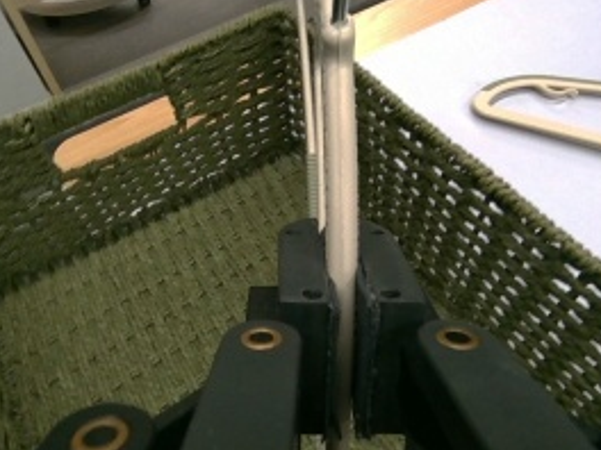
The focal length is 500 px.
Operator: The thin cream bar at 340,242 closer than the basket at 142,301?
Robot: yes
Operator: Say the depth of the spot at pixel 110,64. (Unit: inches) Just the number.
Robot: 63.0
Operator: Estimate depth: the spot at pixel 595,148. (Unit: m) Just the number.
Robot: 0.392
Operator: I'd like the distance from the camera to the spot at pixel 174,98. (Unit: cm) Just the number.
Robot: 31.3
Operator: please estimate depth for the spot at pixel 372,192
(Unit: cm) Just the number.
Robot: 32.1
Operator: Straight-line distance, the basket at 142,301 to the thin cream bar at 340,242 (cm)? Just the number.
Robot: 26.1
